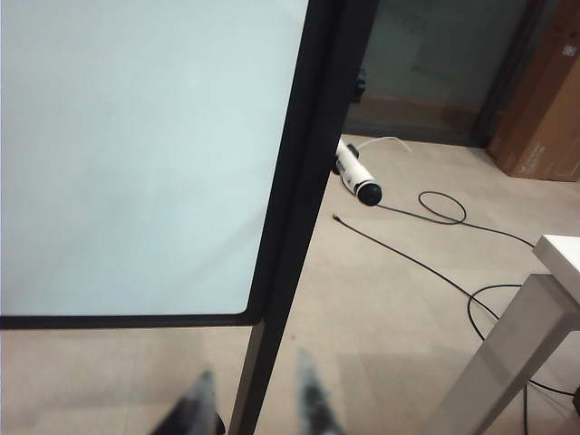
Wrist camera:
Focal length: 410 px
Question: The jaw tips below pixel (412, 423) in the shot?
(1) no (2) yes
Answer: 1

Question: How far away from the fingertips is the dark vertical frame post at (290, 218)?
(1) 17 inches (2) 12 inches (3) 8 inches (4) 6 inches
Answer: 3

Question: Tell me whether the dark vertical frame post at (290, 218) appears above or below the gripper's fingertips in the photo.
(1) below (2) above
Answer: 2

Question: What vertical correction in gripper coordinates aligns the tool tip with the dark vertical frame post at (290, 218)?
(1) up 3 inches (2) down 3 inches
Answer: 2

